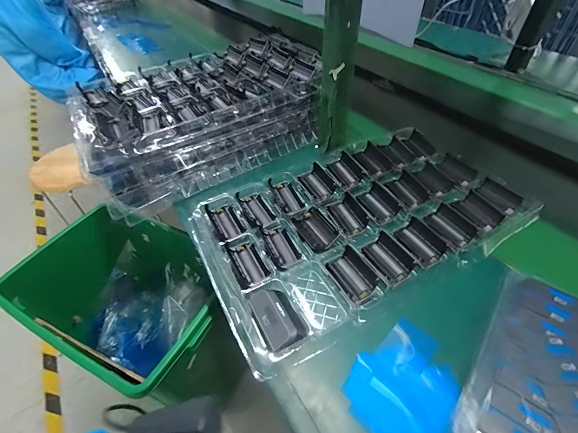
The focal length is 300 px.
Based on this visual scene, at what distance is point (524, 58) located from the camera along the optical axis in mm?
861

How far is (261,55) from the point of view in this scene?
703mm

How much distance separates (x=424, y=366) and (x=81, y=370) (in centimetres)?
118.6

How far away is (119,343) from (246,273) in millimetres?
680

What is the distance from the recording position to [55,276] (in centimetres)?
76.6

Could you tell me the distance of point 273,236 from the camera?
471 mm

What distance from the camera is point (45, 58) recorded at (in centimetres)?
140.9

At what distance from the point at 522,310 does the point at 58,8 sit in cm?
289.5

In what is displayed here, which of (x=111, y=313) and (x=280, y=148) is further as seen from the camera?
(x=111, y=313)

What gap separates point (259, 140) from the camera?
59.9cm

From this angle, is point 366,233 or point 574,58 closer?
point 366,233

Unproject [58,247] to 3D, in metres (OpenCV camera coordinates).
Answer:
(-0.570, 0.076, 0.745)

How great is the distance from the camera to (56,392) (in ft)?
3.353

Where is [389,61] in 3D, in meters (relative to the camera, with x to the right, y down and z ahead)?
(0.356, -0.552, 1.071)

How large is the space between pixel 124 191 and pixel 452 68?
109.4 centimetres

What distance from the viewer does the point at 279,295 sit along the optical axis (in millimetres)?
390

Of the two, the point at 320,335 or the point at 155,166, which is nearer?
the point at 320,335

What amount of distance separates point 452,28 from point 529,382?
1.520m

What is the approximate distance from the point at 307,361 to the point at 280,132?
42.9 cm

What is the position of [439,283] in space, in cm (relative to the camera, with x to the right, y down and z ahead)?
(20.3, 9.0, 40.5)

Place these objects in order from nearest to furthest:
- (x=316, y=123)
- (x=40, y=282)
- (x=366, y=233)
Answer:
(x=366, y=233)
(x=316, y=123)
(x=40, y=282)

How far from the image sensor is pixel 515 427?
28.4cm

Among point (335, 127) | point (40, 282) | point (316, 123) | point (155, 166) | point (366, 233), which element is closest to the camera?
point (366, 233)
